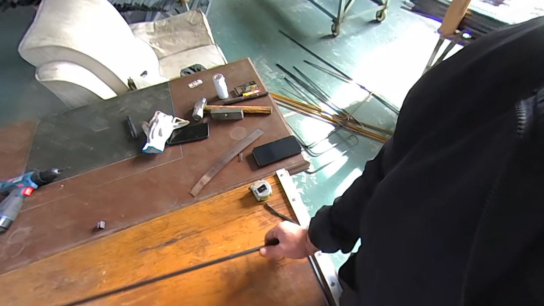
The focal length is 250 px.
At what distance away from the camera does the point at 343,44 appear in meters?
2.550

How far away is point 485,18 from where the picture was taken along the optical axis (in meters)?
1.611

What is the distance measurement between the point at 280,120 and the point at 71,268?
79.3 cm

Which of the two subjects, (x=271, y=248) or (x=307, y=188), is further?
(x=307, y=188)

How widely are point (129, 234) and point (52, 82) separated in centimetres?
91.5

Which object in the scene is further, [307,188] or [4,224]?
[307,188]

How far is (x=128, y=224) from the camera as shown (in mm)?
753

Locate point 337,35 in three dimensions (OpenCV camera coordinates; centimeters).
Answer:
(68.9, -123.7, 259.9)

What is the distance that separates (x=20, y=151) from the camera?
989 millimetres

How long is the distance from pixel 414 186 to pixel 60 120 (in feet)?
4.555

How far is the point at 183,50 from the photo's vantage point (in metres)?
2.033

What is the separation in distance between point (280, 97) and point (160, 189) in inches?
61.01

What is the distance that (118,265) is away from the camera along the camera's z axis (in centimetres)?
69.0

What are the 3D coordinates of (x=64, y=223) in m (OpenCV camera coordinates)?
(-0.643, 0.220, 0.765)

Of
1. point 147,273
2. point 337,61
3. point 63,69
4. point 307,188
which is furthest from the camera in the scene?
point 337,61

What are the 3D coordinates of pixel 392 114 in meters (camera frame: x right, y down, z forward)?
(0.941, -0.302, 1.917)

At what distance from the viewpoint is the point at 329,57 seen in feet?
7.994

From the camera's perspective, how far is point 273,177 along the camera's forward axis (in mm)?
803

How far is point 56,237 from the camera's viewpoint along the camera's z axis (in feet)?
2.448

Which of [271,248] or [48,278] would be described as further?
[48,278]

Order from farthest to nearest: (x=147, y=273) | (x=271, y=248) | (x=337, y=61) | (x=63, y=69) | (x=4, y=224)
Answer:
(x=337, y=61), (x=63, y=69), (x=4, y=224), (x=147, y=273), (x=271, y=248)

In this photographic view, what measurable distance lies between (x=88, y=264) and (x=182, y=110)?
0.628 metres

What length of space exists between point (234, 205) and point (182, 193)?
179 mm
